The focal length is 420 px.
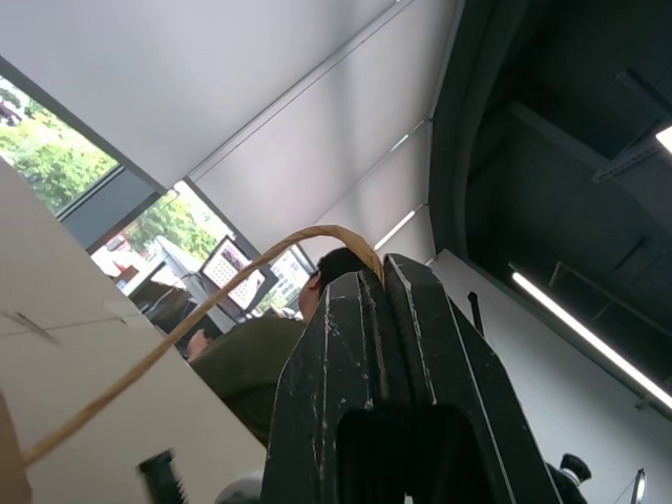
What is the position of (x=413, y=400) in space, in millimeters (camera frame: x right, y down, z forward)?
(11, 22, 60)

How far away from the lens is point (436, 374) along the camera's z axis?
0.061 meters

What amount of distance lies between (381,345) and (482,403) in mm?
18

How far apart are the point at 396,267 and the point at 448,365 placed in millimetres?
27

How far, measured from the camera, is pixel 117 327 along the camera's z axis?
1.927ft

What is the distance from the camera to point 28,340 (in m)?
0.391

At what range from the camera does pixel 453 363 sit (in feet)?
0.204

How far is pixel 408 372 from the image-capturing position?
6.3 centimetres

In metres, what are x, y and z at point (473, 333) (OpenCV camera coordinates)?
(0.023, 0.013, 0.068)

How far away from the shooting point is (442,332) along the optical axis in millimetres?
67

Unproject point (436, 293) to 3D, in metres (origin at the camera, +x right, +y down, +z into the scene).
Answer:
(0.018, 0.007, 0.075)

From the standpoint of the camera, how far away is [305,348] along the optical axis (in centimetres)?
6.8

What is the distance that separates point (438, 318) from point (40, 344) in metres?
0.458

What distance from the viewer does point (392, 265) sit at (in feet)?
0.281

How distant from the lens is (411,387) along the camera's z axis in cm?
6.2
